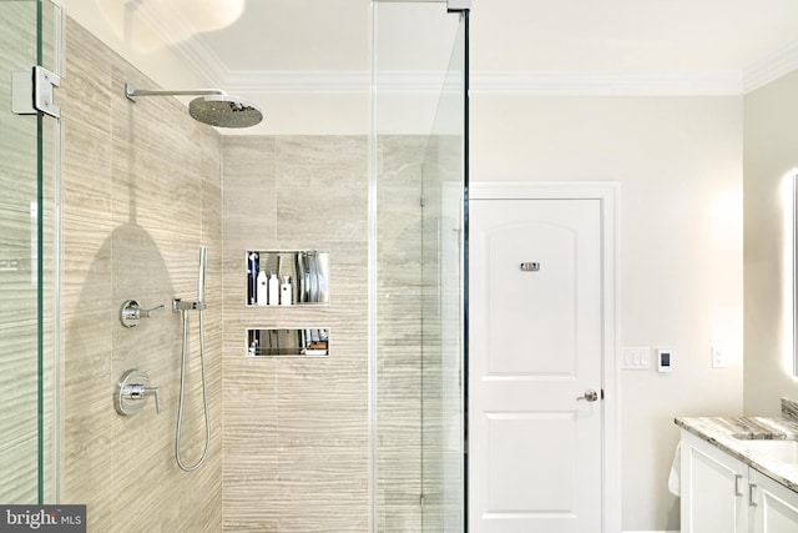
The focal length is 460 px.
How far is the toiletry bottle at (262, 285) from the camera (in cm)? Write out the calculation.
Endpoints: (262, 269), (261, 305)
True span ≈ 18.0 cm
Apparent span = √((262 - 261)² + (305 - 269)²) = 36 px
Depth = focal length × true span / apparent span = 460 × 18.0 / 36 = 230.0 cm
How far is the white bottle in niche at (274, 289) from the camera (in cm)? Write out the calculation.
Endpoints: (274, 273), (273, 305)
True span ≈ 16.3 cm
Apparent span = √((274 - 273)² + (305 - 273)²) = 32 px
Depth = focal length × true span / apparent span = 460 × 16.3 / 32 = 234.3 cm
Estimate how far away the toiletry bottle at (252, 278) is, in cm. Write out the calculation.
Endpoints: (252, 251), (252, 305)
True span ≈ 26.9 cm
Apparent span = 305 - 251 = 54 px
Depth = focal length × true span / apparent span = 460 × 26.9 / 54 = 229.1 cm
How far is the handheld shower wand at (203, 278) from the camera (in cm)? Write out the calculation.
Endpoints: (203, 246), (200, 303)
True span ≈ 24.6 cm
Apparent span = √((203 - 200)² + (303 - 246)²) = 57 px
Depth = focal length × true span / apparent span = 460 × 24.6 / 57 = 198.5 cm
